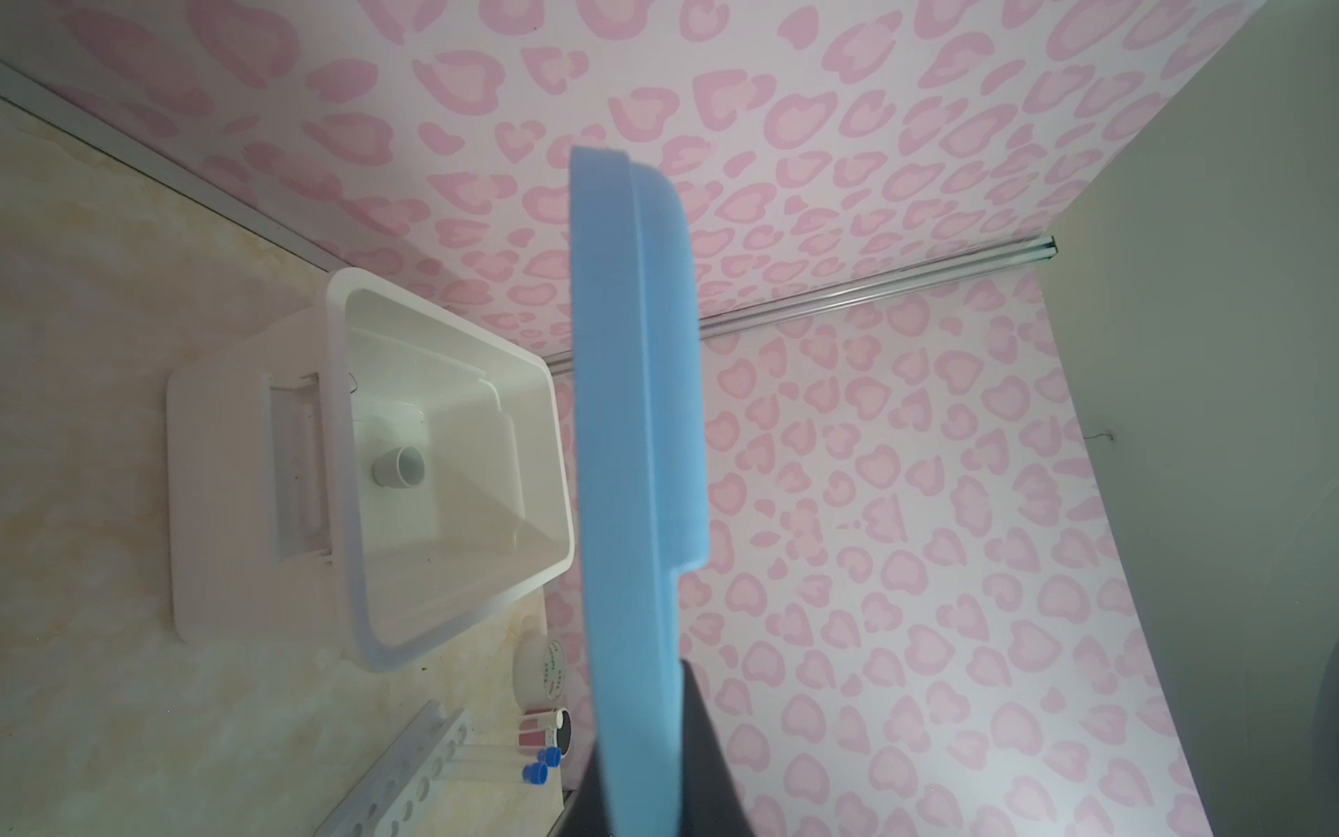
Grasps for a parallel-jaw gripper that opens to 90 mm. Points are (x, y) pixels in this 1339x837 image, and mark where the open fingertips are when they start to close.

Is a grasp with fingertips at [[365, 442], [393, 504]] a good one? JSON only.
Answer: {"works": true}

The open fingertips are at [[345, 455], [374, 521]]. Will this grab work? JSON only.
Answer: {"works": false, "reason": "misses"}

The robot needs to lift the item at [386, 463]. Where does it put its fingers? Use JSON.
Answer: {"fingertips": [[383, 441], [393, 500]]}

